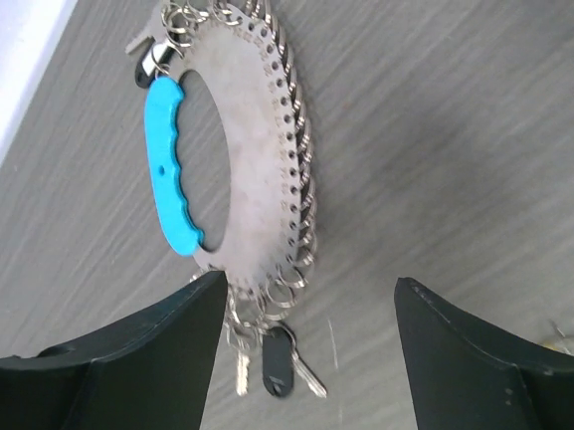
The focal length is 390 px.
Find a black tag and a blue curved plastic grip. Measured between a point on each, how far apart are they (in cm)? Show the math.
Black tag: at (278, 343), depth: about 23.3 cm
Blue curved plastic grip: at (165, 97), depth: about 25.1 cm
Difference in the image plane: about 17.2 cm
Depth difference = 25.1 - 23.3 = 1.8 cm
Total distance = sqrt(difference in the image plane^2 + depth difference^2) = sqrt(17.2^2 + 1.8^2) = 17.3 cm
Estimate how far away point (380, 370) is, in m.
0.206
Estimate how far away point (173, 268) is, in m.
0.272
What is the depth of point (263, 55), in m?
0.215
